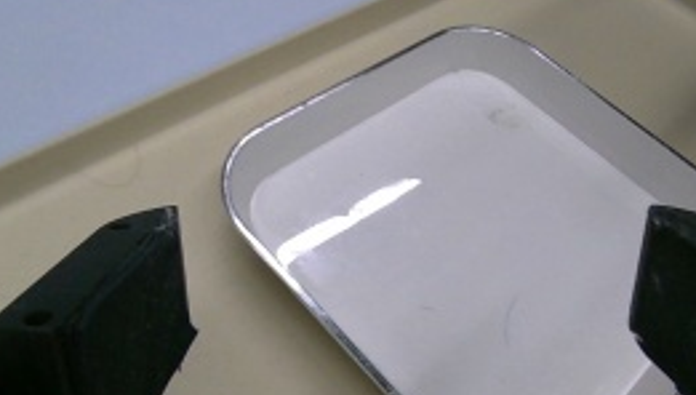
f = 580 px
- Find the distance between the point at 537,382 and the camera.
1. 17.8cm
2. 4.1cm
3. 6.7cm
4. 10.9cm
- 1
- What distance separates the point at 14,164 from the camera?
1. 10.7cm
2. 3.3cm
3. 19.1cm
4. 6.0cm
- 3
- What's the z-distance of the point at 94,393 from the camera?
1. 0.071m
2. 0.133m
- 1
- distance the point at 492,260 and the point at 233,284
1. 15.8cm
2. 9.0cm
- 2
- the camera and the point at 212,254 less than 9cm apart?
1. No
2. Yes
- 1
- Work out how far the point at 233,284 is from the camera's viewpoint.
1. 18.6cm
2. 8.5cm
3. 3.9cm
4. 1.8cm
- 1
